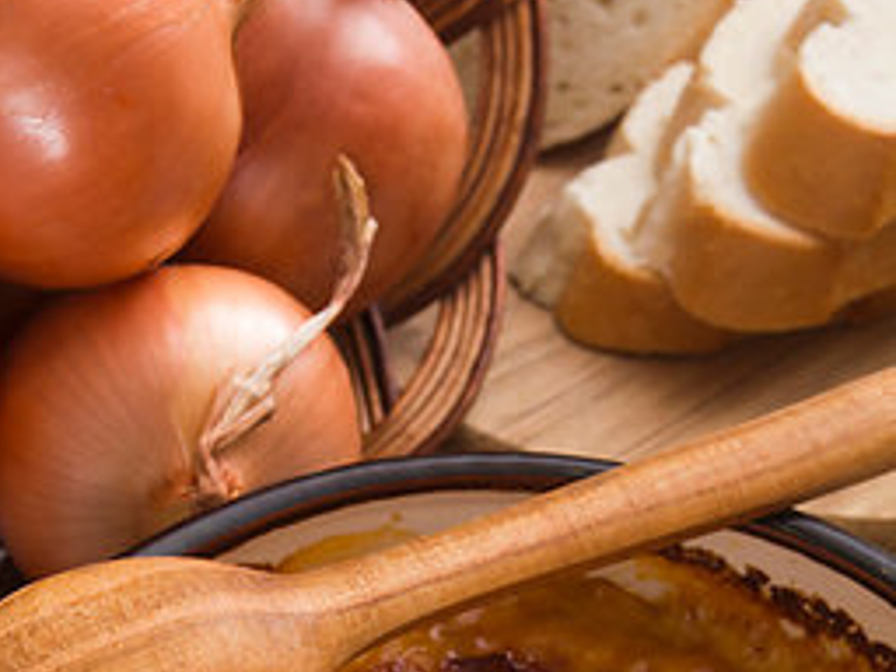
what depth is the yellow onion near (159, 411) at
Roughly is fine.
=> The camera is 0.50 m from the yellow onion near (159, 411).
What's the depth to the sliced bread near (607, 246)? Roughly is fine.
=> Close to 0.59 m.
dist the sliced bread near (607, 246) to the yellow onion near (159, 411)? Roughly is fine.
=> Somewhere around 0.14 m.
